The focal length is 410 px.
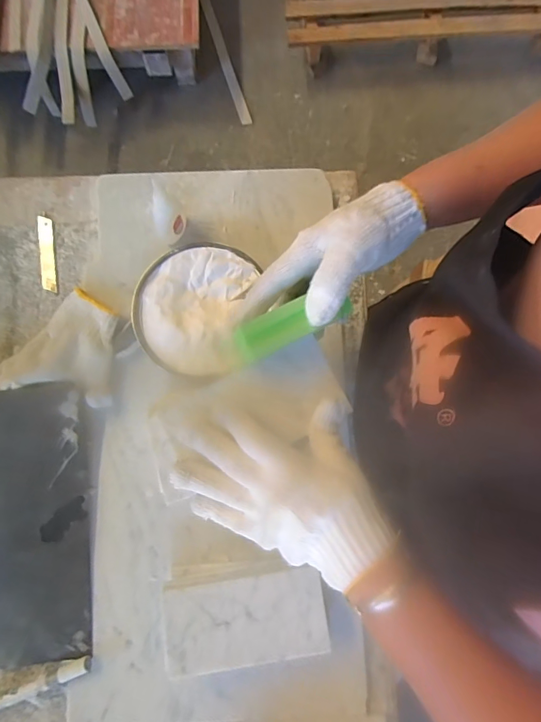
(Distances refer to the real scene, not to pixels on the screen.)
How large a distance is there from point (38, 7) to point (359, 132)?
3.574 ft

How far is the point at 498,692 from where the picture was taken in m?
0.253

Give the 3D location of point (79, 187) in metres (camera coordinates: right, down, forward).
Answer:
(-0.242, -0.220, 0.523)

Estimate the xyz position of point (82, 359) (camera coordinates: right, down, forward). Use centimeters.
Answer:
(-20.4, -0.2, 44.8)

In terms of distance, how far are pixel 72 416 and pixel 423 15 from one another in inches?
69.12

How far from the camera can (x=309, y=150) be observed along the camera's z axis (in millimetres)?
1392

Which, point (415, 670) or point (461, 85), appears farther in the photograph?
point (461, 85)

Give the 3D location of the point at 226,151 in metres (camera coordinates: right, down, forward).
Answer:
(-0.146, -0.693, 1.362)

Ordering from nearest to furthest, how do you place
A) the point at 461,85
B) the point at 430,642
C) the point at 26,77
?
the point at 430,642 < the point at 26,77 < the point at 461,85

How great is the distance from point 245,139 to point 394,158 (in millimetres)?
518

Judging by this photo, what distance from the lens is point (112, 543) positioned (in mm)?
437

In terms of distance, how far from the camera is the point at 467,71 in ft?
4.748

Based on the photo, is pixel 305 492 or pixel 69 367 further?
pixel 69 367

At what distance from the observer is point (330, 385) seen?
35.8cm

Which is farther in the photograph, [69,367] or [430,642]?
[69,367]

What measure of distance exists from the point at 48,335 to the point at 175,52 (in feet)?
4.305

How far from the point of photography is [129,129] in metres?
1.404

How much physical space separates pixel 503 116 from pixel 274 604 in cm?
173.9

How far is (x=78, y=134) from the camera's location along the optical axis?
136.1 cm

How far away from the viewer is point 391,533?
291 mm

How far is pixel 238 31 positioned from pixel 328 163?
59.2 centimetres

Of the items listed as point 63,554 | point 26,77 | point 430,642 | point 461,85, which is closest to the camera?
point 430,642

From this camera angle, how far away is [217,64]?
4.747 ft
